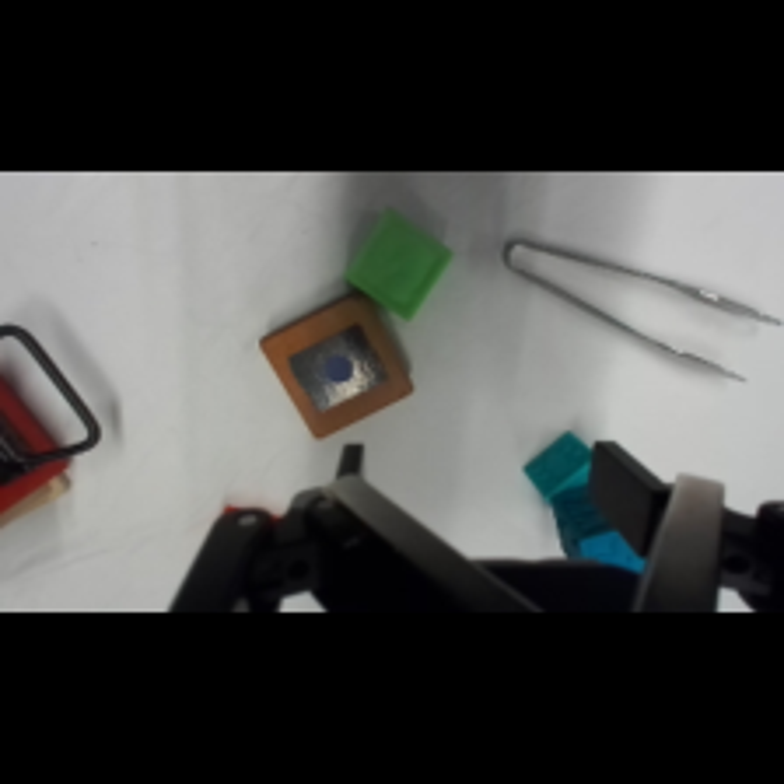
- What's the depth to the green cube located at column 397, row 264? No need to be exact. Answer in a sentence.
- From the viewpoint of this photo, the green cube located at column 397, row 264 is 291 mm away.
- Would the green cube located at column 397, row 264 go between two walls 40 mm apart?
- no
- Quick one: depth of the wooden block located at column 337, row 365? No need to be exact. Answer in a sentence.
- By my estimate, the wooden block located at column 337, row 365 is 322 mm from the camera.
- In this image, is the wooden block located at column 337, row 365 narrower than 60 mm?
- no
